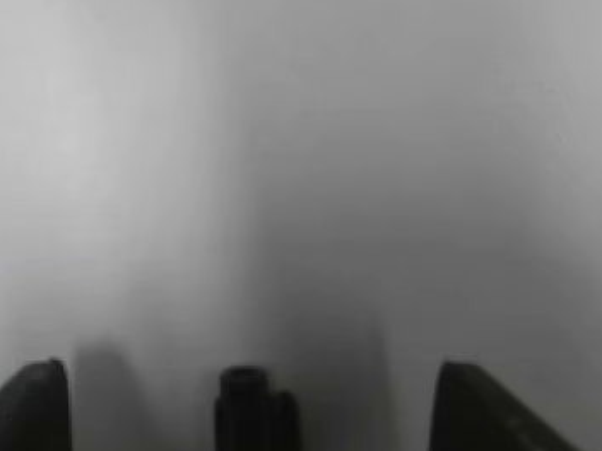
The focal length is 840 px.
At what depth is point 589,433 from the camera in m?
0.145

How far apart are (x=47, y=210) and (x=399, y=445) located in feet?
0.227

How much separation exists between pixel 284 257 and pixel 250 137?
0.066 ft

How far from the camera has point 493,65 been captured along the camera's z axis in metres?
0.137

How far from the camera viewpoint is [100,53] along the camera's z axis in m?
0.130

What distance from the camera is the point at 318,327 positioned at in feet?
0.455

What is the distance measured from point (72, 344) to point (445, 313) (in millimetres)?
61

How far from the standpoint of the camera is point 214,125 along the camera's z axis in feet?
0.438

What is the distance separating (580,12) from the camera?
0.138 metres

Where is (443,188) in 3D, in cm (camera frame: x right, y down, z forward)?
(2.3, -0.6, 13.9)

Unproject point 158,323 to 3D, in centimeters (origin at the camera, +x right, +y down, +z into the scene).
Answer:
(-2.3, 1.6, 13.6)

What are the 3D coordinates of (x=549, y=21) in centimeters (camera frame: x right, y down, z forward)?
(3.9, -3.3, 13.7)

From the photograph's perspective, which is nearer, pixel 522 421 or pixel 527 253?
pixel 522 421

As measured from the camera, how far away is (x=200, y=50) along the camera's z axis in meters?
0.132

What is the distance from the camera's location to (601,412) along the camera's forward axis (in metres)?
0.145

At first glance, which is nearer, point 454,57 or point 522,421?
point 522,421

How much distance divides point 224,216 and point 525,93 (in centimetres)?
5.2

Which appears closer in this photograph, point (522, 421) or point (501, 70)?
point (522, 421)

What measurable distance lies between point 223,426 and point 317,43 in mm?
62

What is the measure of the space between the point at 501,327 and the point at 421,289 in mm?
15

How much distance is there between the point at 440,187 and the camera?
0.138 m
